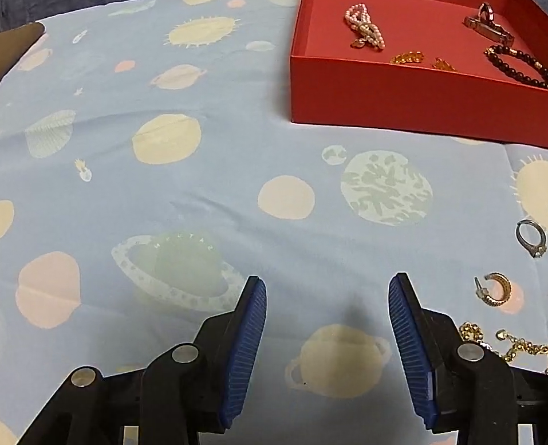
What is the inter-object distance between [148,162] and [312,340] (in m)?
0.138

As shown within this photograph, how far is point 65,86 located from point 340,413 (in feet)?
1.016

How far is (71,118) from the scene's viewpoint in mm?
229

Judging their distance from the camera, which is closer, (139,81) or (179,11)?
(139,81)

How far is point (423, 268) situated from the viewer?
160 millimetres

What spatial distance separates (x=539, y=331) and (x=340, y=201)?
12.7cm

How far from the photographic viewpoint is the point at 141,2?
0.323m

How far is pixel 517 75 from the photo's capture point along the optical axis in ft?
0.766

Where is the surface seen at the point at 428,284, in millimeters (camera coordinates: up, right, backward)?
(-31, 73, -156)

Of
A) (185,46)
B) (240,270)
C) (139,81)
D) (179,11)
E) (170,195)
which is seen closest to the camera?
(240,270)

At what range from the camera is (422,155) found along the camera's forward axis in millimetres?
198

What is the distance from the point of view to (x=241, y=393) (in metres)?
0.084

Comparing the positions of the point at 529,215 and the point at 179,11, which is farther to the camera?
the point at 179,11

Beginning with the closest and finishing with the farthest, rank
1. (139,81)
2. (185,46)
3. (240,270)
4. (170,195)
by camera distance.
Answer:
(240,270), (170,195), (139,81), (185,46)

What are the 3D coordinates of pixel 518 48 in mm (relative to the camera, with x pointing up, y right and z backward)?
(178, 245, -266)

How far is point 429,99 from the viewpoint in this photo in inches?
7.16

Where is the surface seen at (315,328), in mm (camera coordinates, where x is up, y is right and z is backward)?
(-46, 17, -149)

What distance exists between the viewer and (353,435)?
12.3 cm

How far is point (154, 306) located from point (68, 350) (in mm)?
53

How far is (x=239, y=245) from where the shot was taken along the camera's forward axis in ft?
0.563

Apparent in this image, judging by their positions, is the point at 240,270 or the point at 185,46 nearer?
the point at 240,270

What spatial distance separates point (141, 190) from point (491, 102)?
21.2 centimetres

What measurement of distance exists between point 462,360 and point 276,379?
87mm
